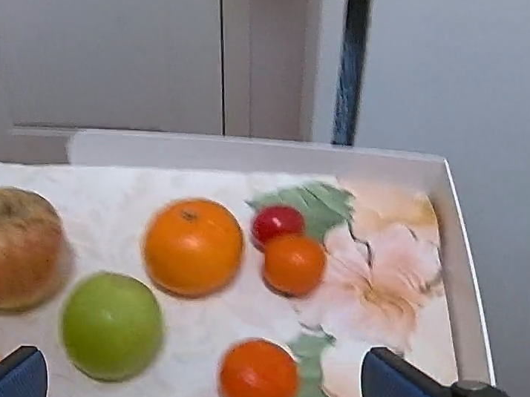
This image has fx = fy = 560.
(1) Suppose a bug flipped the camera feed horizontally. Would the green apple near (x=110, y=326) then show up to the right or left of the red tomato near (x=276, y=222)?
Solution: right
(2) If you stood where the camera is, facing the same way, which way, left or right, would you turn your head to look straight at the large russet apple near (x=5, y=248)?
Solution: left
(3) Suppose the large russet apple near (x=5, y=248) leans over sideways onto the red tomato near (x=276, y=222). Which side of the large russet apple near (x=5, y=248) should be propped, left or right, camera's view?
Solution: right
